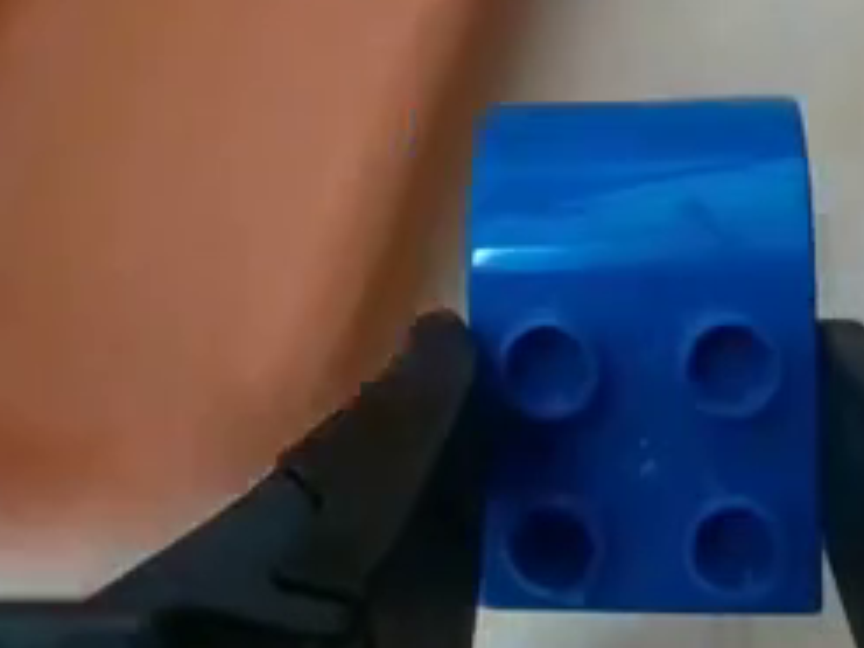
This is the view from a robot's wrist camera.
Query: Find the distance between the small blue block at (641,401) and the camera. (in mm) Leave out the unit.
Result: 99
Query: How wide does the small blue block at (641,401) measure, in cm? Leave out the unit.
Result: 2.9
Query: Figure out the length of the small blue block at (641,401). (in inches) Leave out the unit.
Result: 1.8
